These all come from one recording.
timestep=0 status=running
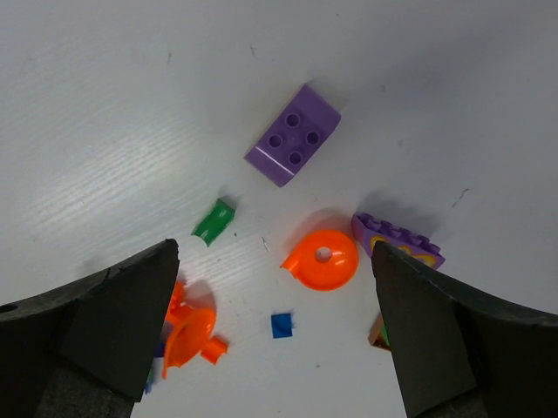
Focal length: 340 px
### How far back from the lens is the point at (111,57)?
8.5 inches

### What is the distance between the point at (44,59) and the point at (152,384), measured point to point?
10.1 inches

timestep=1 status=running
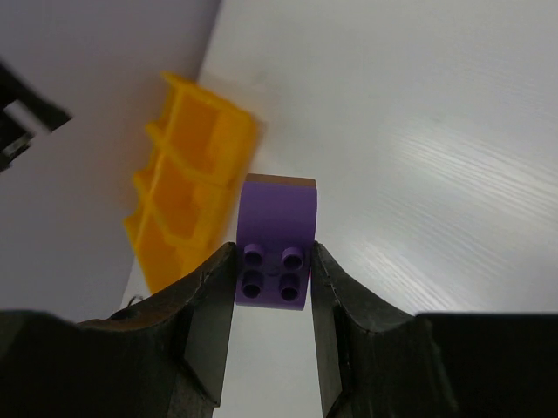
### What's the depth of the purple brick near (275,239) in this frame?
5.5 inches

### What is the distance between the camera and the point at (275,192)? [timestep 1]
5.6 inches

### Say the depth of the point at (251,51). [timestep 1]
23.2 inches

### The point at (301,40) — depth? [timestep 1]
19.1 inches

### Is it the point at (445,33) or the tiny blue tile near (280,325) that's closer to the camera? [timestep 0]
the point at (445,33)

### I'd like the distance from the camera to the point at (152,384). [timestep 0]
11.2 inches

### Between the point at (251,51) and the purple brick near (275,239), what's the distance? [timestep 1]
21.0 inches

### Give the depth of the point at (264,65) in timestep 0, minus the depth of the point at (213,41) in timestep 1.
-19.5 inches

